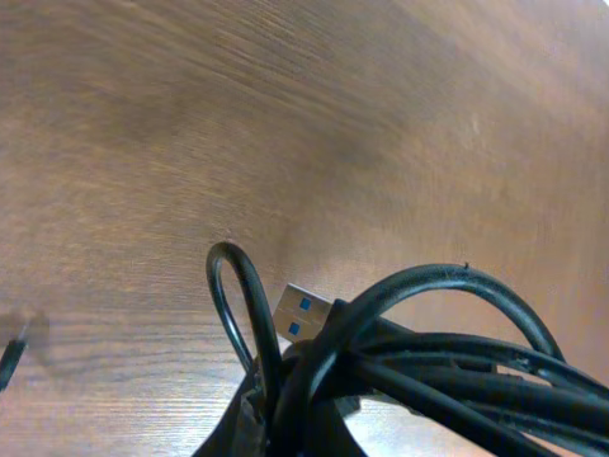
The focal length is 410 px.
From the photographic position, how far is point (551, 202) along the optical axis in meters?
0.42

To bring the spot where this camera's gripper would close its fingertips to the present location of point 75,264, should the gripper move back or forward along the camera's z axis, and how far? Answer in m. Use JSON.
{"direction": "forward", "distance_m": 0.104}

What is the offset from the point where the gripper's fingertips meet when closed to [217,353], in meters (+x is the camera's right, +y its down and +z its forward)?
(-0.048, 0.040, 0.147)

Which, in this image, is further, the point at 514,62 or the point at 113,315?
the point at 514,62

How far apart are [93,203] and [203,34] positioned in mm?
109

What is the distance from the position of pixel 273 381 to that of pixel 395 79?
26.9 centimetres

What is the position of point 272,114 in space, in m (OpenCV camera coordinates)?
(-0.020, -0.069, 0.249)

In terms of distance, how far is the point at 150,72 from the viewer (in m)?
0.21

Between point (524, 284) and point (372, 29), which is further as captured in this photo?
point (524, 284)

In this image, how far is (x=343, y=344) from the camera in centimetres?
8.7

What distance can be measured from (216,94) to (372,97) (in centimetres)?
11.4

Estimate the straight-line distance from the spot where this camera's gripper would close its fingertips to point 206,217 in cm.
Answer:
15.2

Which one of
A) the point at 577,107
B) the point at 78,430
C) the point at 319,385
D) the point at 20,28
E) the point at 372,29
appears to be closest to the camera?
the point at 319,385

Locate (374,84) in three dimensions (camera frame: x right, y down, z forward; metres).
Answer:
(0.049, -0.101, 0.289)

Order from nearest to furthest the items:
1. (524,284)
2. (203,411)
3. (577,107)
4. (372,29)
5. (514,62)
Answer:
1. (203,411)
2. (372,29)
3. (514,62)
4. (524,284)
5. (577,107)

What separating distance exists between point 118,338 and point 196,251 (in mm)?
60

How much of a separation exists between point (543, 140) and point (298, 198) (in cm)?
28.3

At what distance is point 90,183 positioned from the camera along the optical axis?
20.0cm

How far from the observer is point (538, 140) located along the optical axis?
39.9 centimetres

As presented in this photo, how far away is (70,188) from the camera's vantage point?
19.6cm

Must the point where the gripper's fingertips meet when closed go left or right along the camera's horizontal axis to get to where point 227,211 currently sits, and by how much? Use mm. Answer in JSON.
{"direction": "left", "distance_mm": 41}

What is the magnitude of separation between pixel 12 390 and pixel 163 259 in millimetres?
91

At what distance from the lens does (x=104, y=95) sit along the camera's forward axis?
0.20 meters

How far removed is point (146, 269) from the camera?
0.712 ft

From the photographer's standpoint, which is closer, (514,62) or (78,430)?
(78,430)

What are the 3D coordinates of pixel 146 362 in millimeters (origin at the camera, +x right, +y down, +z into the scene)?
(-86, 73, 221)

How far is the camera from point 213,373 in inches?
9.51
